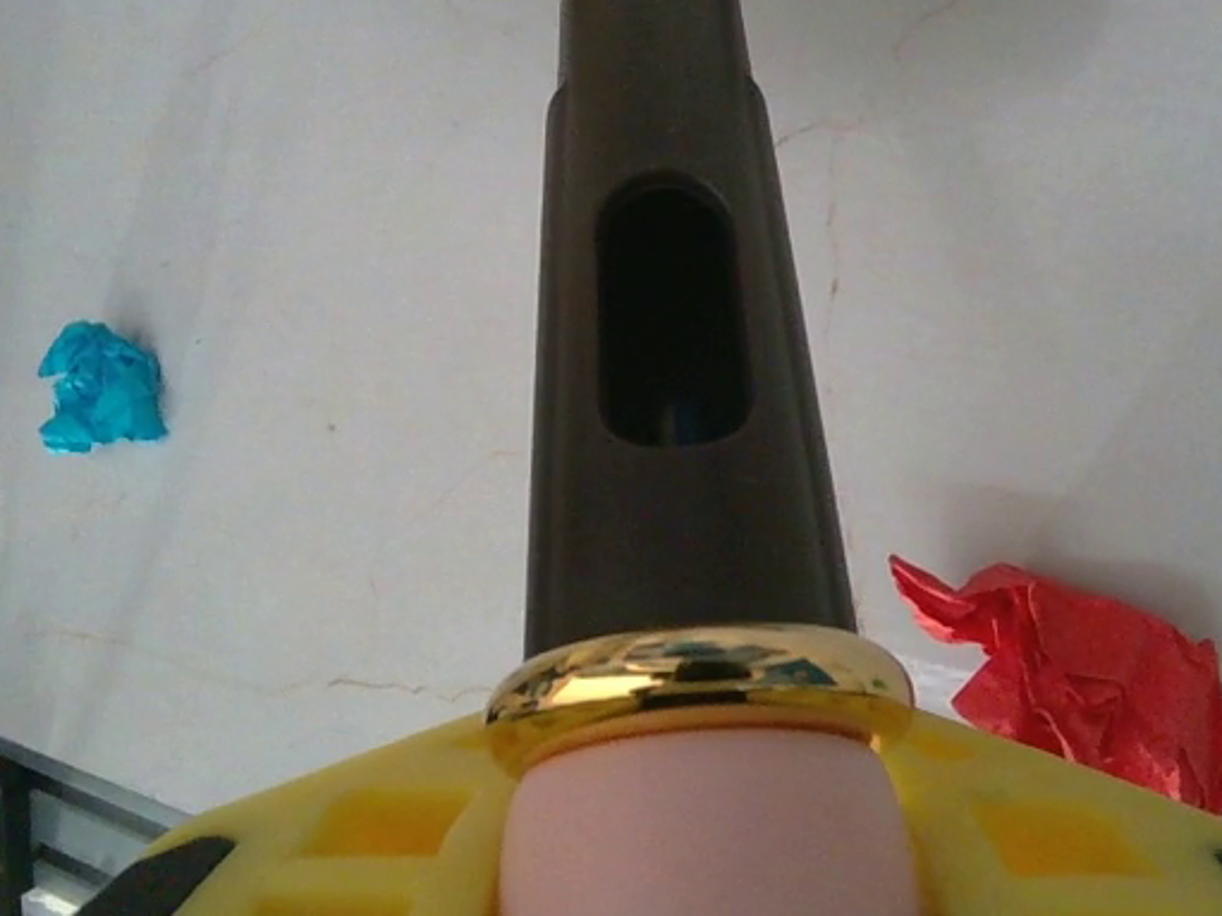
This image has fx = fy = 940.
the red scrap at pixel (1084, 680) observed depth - 17.1 cm
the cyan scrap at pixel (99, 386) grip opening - 3.4 cm
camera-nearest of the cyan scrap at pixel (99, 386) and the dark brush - The dark brush
